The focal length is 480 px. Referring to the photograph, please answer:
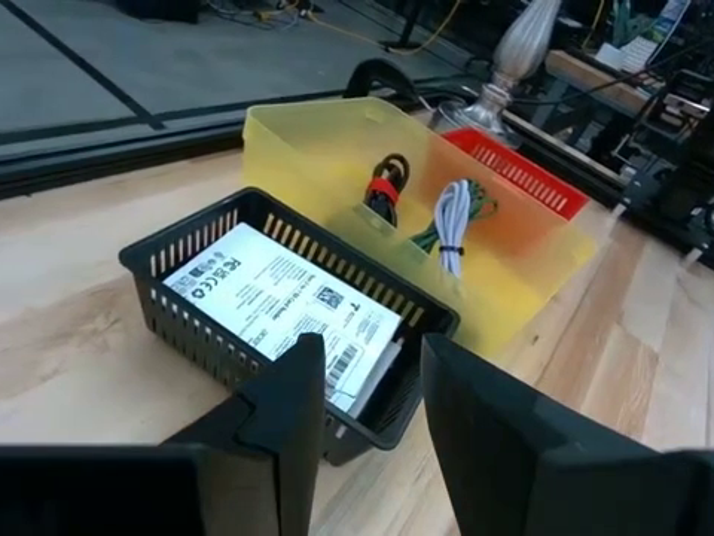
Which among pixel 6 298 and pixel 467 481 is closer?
pixel 467 481

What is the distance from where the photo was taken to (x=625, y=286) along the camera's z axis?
524mm

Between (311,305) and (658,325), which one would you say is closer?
(311,305)

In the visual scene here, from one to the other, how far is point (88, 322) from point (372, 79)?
57.0 centimetres

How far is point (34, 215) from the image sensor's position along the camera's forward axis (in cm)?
29.2

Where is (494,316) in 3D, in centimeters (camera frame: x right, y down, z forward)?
(8.0, 2.8, 28.4)

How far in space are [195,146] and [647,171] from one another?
0.654m

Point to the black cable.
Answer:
(384, 182)

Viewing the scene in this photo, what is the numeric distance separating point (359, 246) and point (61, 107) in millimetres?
2096

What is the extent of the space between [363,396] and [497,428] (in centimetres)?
18.3

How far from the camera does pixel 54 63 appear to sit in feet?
7.080

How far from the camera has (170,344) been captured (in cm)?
25.2

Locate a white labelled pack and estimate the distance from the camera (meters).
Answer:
(271, 291), 0.263 meters

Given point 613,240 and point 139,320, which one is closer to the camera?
point 139,320

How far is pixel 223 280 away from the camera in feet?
0.843

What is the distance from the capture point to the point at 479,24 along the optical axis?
15.027ft

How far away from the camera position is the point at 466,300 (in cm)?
28.9

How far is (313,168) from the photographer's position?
1.110ft

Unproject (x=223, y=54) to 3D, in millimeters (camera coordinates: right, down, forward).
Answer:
(-841, -1346, 3002)
